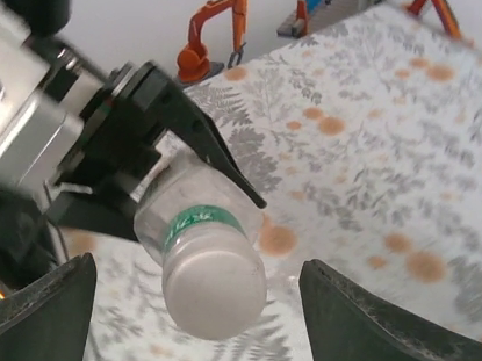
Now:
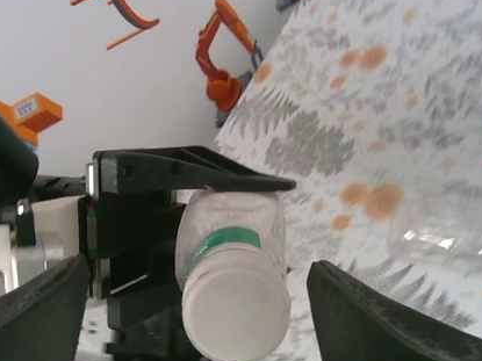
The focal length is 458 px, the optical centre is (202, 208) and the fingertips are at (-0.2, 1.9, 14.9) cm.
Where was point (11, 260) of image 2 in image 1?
[29, 100]
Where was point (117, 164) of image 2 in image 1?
[164, 87]
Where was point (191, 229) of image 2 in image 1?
[186, 187]
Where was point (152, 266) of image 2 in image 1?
[102, 186]
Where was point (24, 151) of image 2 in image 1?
[66, 0]
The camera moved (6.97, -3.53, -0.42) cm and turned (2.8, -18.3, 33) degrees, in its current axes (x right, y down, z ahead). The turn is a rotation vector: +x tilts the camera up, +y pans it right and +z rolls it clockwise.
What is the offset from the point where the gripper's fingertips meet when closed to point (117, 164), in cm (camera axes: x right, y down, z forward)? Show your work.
Same point in image 1: (164, 87)
Lens distortion: small
Corrected for the turn = (164, 87) rotated by (-2.8, 18.3, -33) degrees = (250, 108)
Disparity in x = 250 - 117 = 133 px
Pixels from centre = 250 - 202 = 48 px
Depth = (focal length * move right - pixels from centre * move ahead) / disparity = (458 * 6.97 - 48 * (-0.42)) / 133 = (3192.26 - (-20.16)) / 133 = 3212.42 / 133 = 24.2 cm
Right of the camera = (x - centre x) * depth / focal length = (117 - 202) * 24.2 / 458 = -4.5 cm
Down from the camera = (y - centre y) * depth / focal length = (164 - 208) * 24.2 / 458 = -2.3 cm
Offset = (right, down, depth) - fingertips = (-4.5, -2.3, 24.2) - (-0.2, 1.9, 14.9) = (-4.3, -4.2, 9.3) cm
Is that point where the fingertips would close? no
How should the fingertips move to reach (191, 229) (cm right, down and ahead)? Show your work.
Same point in image 1: (186, 187)
Lens distortion: small
Corrected for the turn = (186, 187) rotated by (-2.8, 18.3, -33) degrees = (325, 178)
Disparity in x = 325 - 191 = 134 px
Pixels from centre = 325 - 202 = 123 px
Depth = (focal length * move right - pixels from centre * move ahead) / disparity = (458 * 6.97 - 123 * (-0.42)) / 134 = (3192.26 - (-51.66)) / 134 = 3243.92 / 134 = 24.2 cm
Right of the camera = (x - centre x) * depth / focal length = (191 - 202) * 24.2 / 458 = -0.6 cm
Down from the camera = (y - centre y) * depth / focal length = (229 - 208) * 24.2 / 458 = 1.1 cm
Offset = (right, down, depth) - fingertips = (-0.6, 1.1, 24.2) - (-0.2, 1.9, 14.9) = (-0.4, -0.8, 9.3) cm
Is that point where the fingertips would close? no
